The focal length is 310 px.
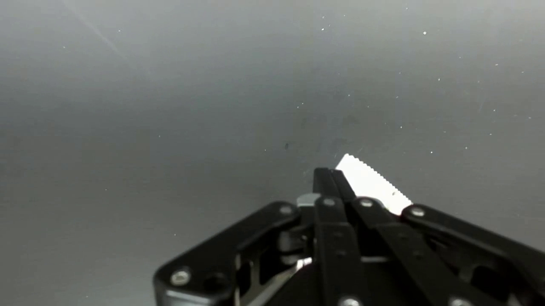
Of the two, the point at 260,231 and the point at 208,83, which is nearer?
the point at 260,231

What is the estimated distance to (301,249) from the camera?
4.92 inches

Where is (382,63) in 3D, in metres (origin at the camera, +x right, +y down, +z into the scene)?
(0.132, -0.112, 0.383)

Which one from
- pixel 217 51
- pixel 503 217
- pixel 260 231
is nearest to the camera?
pixel 260 231

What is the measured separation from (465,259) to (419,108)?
336 millimetres

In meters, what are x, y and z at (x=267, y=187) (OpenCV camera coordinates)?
(-0.009, 0.046, 0.433)

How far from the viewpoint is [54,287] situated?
18.93 inches

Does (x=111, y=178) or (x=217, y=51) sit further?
(x=111, y=178)

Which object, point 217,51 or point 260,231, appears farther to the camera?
point 217,51

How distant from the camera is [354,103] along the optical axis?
0.398 metres

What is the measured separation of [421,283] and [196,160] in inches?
14.55

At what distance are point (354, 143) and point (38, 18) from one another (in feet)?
1.336

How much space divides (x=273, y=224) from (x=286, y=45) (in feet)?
1.004

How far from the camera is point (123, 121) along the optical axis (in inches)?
15.76

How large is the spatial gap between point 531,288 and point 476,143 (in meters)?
0.389

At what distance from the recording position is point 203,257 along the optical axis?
0.306 feet

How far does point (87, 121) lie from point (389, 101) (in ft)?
1.270

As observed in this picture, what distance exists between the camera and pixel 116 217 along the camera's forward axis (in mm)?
444

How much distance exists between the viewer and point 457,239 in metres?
0.106

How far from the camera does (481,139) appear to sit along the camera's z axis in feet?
1.366

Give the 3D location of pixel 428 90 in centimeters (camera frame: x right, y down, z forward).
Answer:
(19.4, -8.1, 39.4)

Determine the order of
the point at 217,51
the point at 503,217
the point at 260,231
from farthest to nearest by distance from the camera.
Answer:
the point at 503,217 → the point at 217,51 → the point at 260,231

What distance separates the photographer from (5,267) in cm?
46.8
